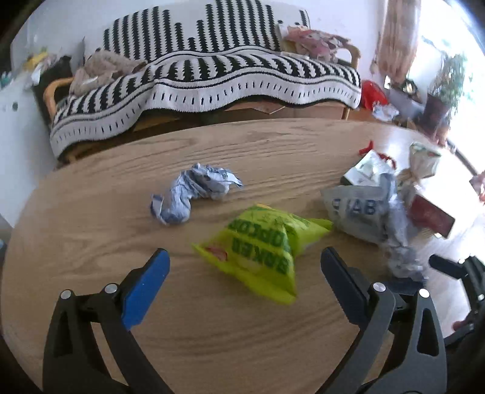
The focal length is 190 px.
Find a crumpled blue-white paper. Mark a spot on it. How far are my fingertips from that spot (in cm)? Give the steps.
Where the fingertips would meet: pixel (242, 244), depth ≈ 13.1 cm
Crumpled blue-white paper: pixel (194, 194), depth ≈ 18.0 cm
Forward = object depth - fingertip depth = 18.0 - 13.1 = 4.9 cm
Right of the fingertips ≈ -4.8 cm
Down from the fingertips ≈ -3.7 cm
Straight-line distance = sqrt(forward^2 + right^2 + down^2) = sqrt(4.9^2 + (-4.8)^2 + (-3.7)^2) = 7.8 cm
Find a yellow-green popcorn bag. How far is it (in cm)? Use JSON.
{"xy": [263, 242], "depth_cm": 11.0}
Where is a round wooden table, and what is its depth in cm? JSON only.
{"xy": [90, 230], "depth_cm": 16.5}
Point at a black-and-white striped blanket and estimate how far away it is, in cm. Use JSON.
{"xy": [206, 75], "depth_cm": 59.9}
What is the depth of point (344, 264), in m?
0.083
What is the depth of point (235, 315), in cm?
12.2
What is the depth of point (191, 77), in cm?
58.6
